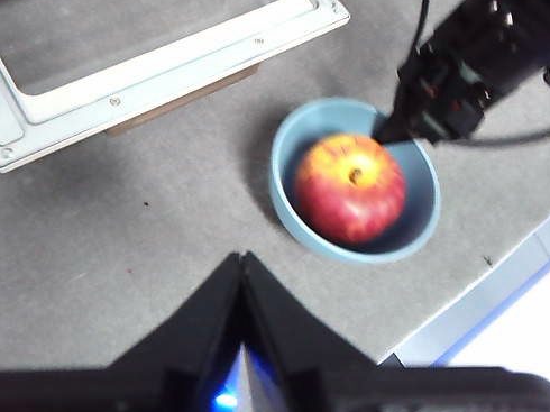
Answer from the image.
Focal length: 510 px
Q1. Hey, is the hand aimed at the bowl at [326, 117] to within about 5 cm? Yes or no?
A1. no

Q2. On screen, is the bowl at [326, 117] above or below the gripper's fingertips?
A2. above

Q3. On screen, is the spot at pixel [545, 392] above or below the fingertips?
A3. below

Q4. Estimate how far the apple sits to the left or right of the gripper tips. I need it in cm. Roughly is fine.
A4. right 7 cm

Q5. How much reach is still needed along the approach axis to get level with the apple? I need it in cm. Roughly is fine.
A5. 20 cm

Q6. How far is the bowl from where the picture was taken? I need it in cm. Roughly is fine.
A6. 37 cm

